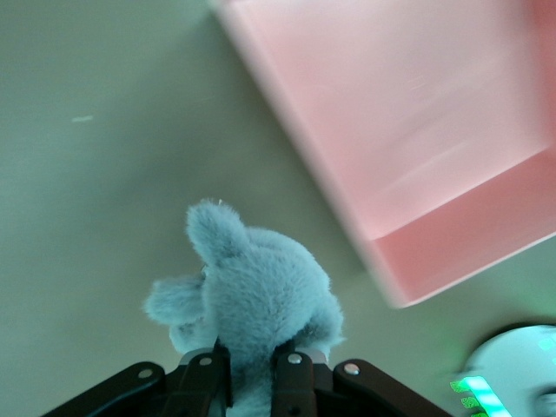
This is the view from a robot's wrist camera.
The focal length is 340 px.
Looking at this photo, is the surface at [119, 292] or the toy located at [257, 294] farther from where the picture was taken?

The surface at [119, 292]

the surface at [62, 275] or the surface at [404, 16] nearer to camera

The surface at [404, 16]

Looking from the camera, how much further away is the surface at [118, 341] than the surface at [398, 253]?

0.062 m

How far is the surface at [133, 201] from where the picture was taken?

0.348 m

